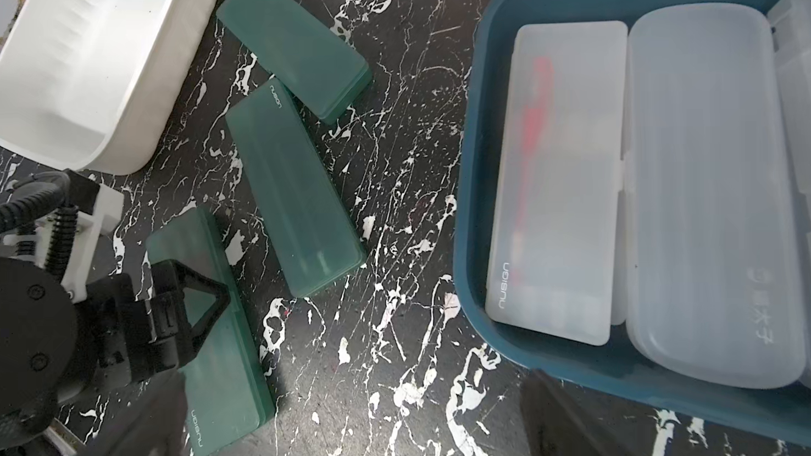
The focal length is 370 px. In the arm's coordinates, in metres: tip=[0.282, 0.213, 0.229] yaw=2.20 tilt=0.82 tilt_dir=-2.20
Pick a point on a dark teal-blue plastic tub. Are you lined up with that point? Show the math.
Dark teal-blue plastic tub: pixel (475, 188)
Where the gripper would land if it went straight down: (444, 332)
Offset right in the image ≈ 0.033 m
Offset up in the image ≈ 0.090 m
Image right, in the arm's axes = (cos(yaw), sin(yaw)) = (cos(2.20), sin(2.20)) = (-0.589, 0.808)
Image up, in the arm's axes = (-sin(yaw), cos(yaw)) = (-0.808, -0.589)
Move = offset right * image right + offset up * image up = 0.033 * (-0.589, 0.808) + 0.090 * (-0.808, -0.589) = (-0.092, -0.026) m
Target = tip + move = (0.282, 0.213) + (-0.092, -0.026) = (0.190, 0.187) m
Distance to move = sqrt((-0.092)^2 + (-0.026)^2) = 0.096 m
Lined up (within 0.02 m)? 0.096 >= 0.02, so no
